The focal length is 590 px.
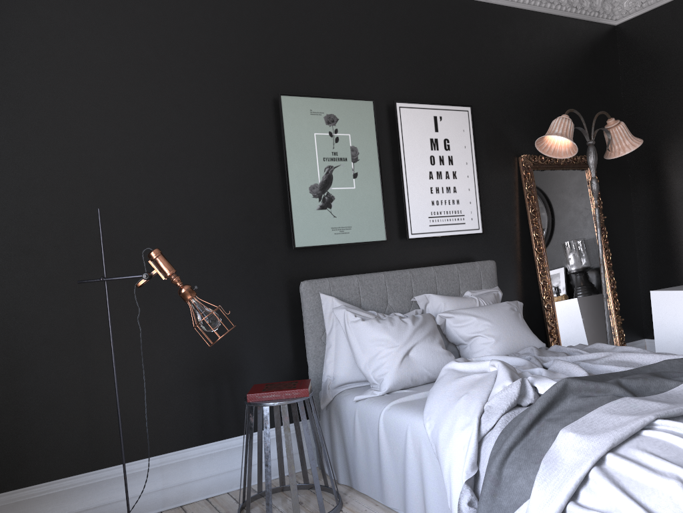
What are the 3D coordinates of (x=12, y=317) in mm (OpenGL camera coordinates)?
(-1822, -272, -3273)

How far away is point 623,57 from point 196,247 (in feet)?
15.7

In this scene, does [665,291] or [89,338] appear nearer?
[89,338]

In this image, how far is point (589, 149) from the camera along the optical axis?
185 inches

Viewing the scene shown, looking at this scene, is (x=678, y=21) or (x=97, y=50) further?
(x=678, y=21)

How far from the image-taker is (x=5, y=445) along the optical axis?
323 centimetres

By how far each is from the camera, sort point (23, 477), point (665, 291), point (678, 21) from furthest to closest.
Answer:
point (678, 21)
point (665, 291)
point (23, 477)

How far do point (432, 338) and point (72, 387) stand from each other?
7.17 feet

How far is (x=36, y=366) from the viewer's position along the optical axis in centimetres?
332

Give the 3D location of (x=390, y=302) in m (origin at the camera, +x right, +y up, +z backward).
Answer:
(0.36, -0.25, -4.31)

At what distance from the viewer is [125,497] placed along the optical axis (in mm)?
3497

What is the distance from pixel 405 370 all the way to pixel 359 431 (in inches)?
17.8

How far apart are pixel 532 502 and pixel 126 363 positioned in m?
2.48

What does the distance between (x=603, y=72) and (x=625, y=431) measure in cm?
480

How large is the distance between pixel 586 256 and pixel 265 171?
319 cm

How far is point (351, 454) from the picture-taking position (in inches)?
142

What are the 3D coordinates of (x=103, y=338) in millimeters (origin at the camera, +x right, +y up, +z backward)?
(-1411, -413, -3499)

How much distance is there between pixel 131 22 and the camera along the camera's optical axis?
3.65 m

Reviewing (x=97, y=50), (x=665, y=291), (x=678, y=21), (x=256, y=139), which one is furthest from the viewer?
(x=678, y=21)

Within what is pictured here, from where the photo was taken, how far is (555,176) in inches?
213

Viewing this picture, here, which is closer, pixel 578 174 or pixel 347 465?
pixel 347 465

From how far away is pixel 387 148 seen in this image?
4558 millimetres

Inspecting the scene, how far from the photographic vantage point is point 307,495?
3.61 meters
